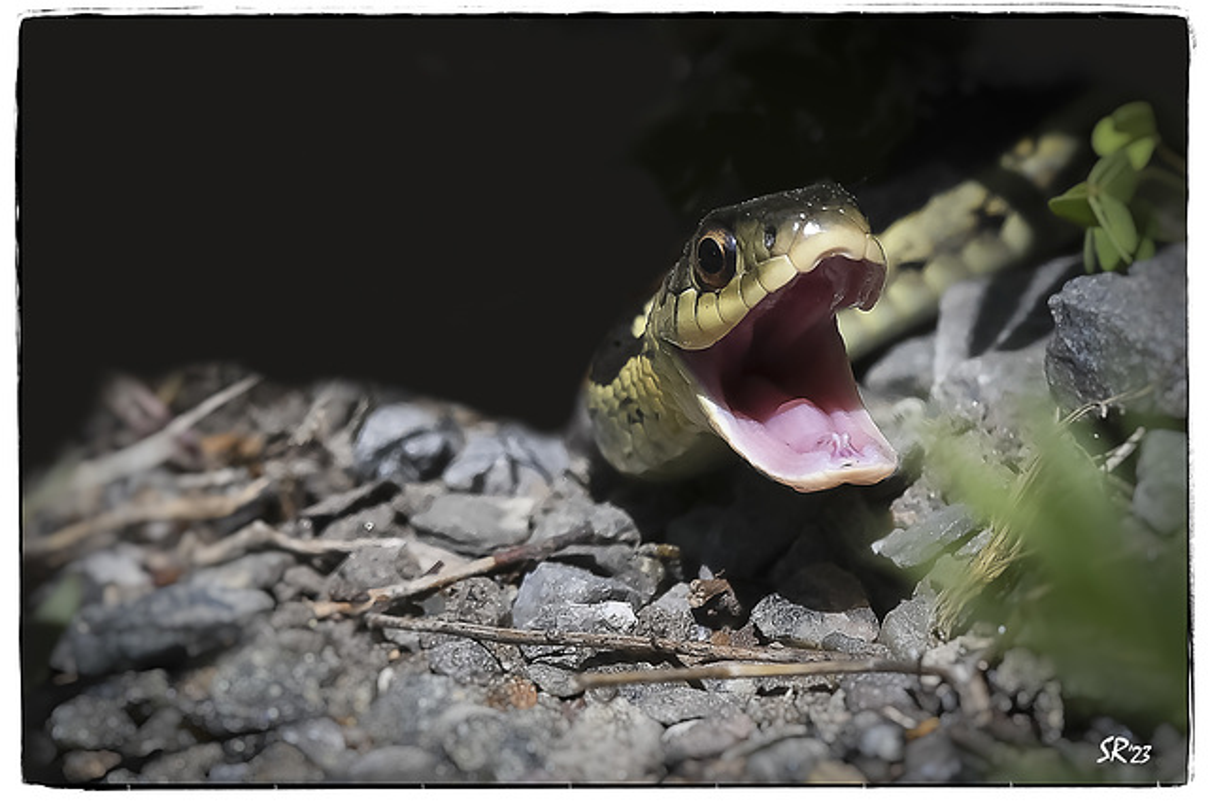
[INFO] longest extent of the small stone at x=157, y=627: 28 mm
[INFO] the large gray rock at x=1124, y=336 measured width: 24 mm
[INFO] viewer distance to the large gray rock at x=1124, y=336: 193 mm
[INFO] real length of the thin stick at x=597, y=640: 57 mm
